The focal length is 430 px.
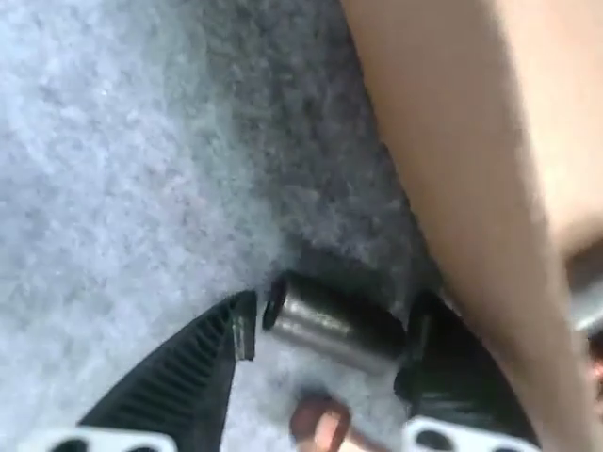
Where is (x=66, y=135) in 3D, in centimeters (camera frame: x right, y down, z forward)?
(-5.7, -2.0, 10.7)

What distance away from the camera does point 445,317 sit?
10.8 centimetres

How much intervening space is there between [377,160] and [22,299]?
10.4 centimetres

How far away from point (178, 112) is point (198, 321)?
0.173 ft

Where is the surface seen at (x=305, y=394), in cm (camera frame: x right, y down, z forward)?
(0.3, 5.4, 13.1)

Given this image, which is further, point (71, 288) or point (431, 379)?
point (71, 288)

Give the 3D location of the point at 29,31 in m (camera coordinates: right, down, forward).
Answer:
(-0.062, -0.043, 0.100)

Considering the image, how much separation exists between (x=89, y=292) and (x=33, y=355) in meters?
0.026

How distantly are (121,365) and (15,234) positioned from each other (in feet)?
0.154

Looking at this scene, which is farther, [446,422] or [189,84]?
[189,84]

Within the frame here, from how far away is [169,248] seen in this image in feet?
0.386

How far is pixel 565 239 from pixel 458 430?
0.072 m

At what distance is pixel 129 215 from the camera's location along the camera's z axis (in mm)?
114

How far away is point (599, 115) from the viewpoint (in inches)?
4.43

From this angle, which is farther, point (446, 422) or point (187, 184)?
point (187, 184)

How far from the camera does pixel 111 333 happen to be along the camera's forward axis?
123 millimetres

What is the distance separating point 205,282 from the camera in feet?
0.398

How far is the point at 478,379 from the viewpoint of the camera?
0.285ft

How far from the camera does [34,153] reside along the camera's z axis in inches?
4.22

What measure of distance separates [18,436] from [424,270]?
0.438ft

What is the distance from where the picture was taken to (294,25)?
10.6cm
